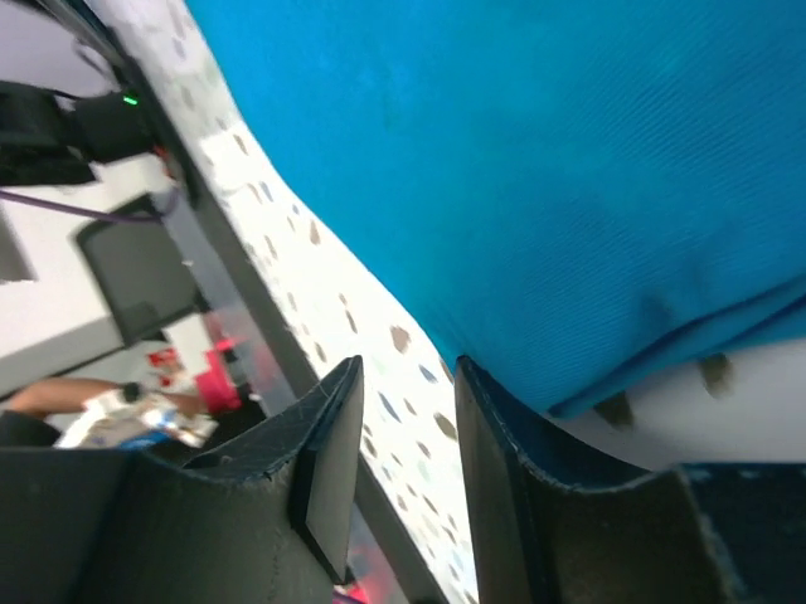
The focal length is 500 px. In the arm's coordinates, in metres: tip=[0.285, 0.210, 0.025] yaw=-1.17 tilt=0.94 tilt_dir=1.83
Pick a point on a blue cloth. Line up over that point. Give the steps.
Blue cloth: at (567, 176)
Spot straight below the gripper: (450, 345)
Offset right in the picture: about 0.030 m
Offset up in the picture: about 0.072 m
Picture right, in the arm's axes = (cos(yaw), sin(yaw)) = (cos(-1.17), sin(-1.17)) = (0.390, -0.921)
Picture up, in the arm's axes = (-sin(yaw), cos(yaw)) = (0.921, 0.390)
Move = offset right * picture right + offset up * picture up = 0.030 * (0.390, -0.921) + 0.072 * (0.921, 0.390) = (0.078, 0.000) m
Target = tip + move = (0.285, 0.210) + (0.078, 0.000) = (0.363, 0.210) m
Distance to move = sqrt(0.078^2 + 0.000^2) = 0.078 m
Lined up already (within 0.02 m)? 0.078 >= 0.02, so no
